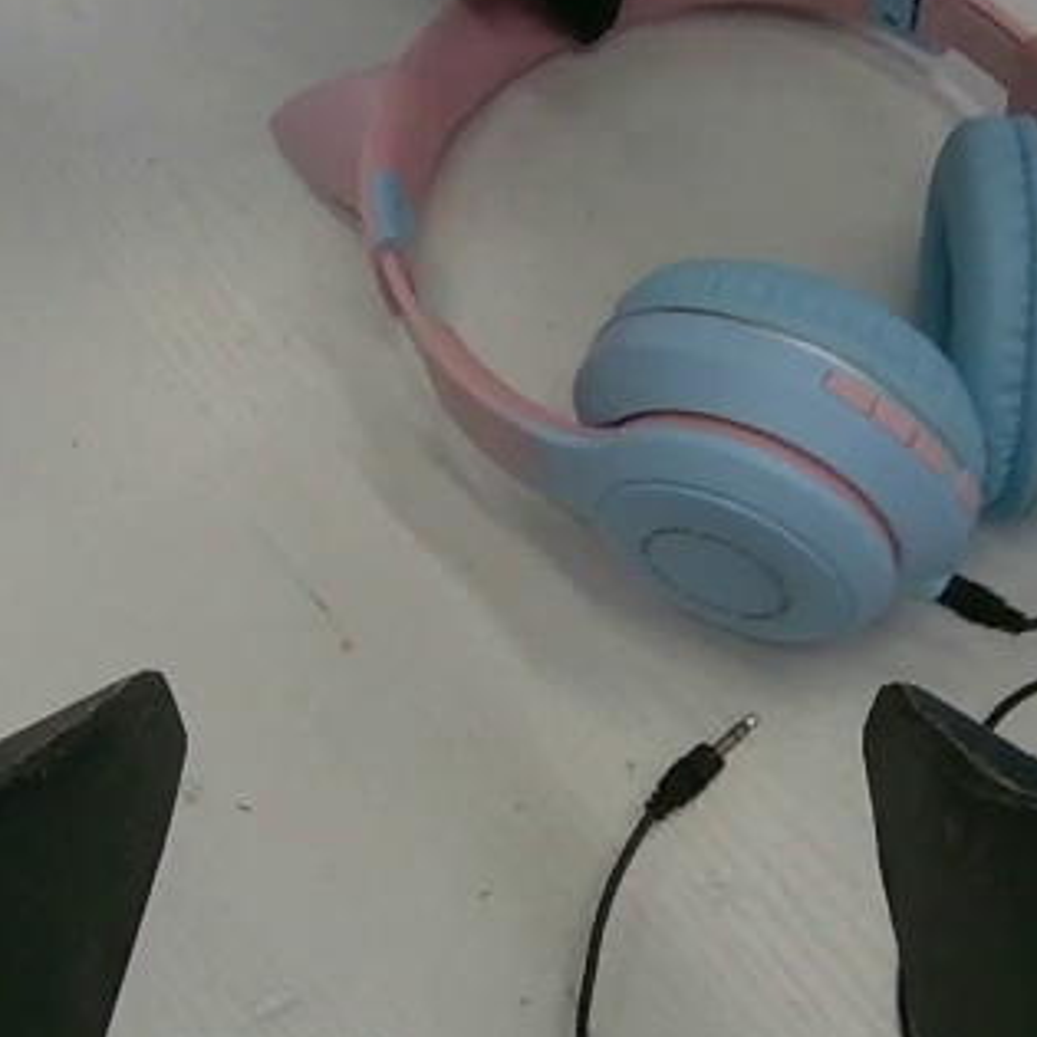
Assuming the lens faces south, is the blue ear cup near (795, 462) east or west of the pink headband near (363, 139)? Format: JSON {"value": "west"}
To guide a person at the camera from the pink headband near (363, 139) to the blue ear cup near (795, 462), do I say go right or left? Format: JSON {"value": "right"}
